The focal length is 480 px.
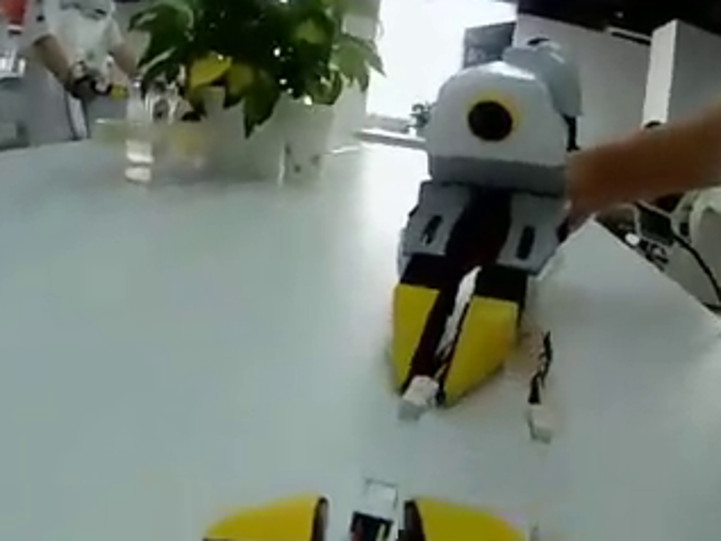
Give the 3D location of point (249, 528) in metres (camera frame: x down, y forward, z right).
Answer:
(0.053, 0.087, -0.023)

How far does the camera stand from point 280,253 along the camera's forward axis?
353mm

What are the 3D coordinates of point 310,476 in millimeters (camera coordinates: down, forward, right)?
(64, 140, -16)

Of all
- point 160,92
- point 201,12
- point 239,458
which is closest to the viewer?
point 239,458

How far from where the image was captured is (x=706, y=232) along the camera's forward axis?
310.6 centimetres

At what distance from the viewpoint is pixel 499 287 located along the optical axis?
219mm

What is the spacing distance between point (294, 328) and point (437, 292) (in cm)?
7.5

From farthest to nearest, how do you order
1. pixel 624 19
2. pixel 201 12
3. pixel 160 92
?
pixel 624 19 → pixel 160 92 → pixel 201 12

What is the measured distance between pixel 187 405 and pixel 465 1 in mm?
5688

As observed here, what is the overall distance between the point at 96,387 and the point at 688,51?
5.47 m

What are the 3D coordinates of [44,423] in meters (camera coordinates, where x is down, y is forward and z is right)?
(0.053, 0.135, -0.111)

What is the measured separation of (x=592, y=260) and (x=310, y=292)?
1.065 feet

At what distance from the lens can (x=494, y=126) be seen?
0.23 metres

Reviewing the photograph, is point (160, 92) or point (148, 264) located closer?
point (148, 264)

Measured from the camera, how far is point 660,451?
161 millimetres

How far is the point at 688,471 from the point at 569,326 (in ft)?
0.47

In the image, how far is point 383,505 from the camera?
13.0cm

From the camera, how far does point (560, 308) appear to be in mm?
313

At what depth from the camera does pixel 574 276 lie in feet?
1.28

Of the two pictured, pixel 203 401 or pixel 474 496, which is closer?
pixel 474 496

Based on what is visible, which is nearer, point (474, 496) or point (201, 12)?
point (474, 496)

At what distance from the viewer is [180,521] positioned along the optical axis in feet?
0.37

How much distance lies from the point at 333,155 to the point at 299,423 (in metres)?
1.00
